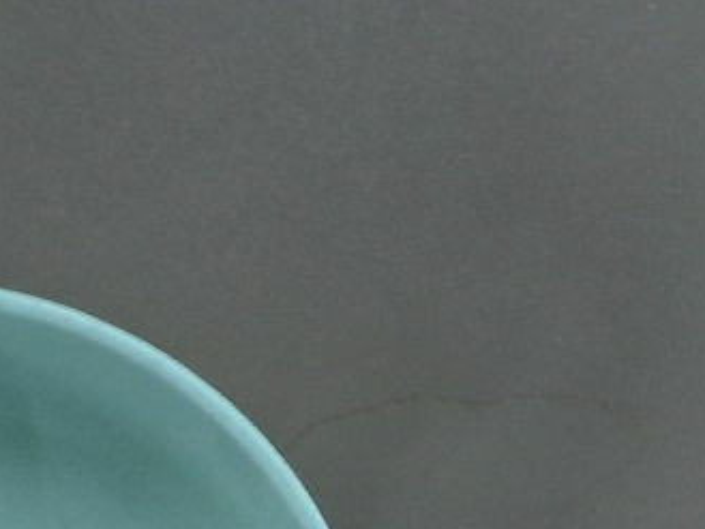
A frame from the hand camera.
**Question:** Please verify whether the lens is less than 8 cm from the spot at pixel x=52, y=337.
**Answer:** No

**Question:** I want to know how far the spot at pixel x=526, y=148 is from the camera. (Unit: centimetres) Roughly is fine. Number only.
**Answer:** 20

**Question:** What is the depth value of the spot at pixel x=581, y=97 in centimetres? Roughly is fine. Number only.
**Answer:** 20

**Question:** Say the depth of the spot at pixel x=234, y=335. (Unit: centimetres) Roughly is fine. Number only.
**Answer:** 19

**Question:** Distance of the spot at pixel x=481, y=43 from camera < 40 cm?
**Answer:** Yes

**Question:** How far is the spot at pixel x=80, y=183 from where the picture was taken in centimetres? Roughly is fine. Number only.
**Answer:** 19

**Question:** Guess how far the spot at pixel x=519, y=264 is from the lens. (Unit: centimetres) Roughly is fine. Number only.
**Answer:** 20

